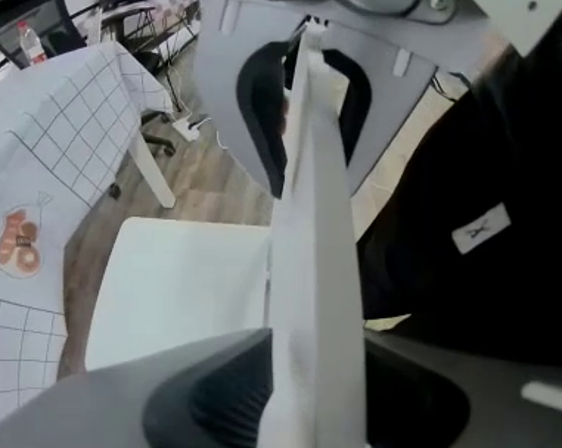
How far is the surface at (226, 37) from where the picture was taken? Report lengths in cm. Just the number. 6.7
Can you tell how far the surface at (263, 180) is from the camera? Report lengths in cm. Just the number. 12.5
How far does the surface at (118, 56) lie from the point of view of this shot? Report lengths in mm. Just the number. 482
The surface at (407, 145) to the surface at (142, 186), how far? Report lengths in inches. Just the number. 71.1
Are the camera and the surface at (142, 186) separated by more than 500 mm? Yes.
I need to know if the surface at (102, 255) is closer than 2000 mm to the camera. Yes.
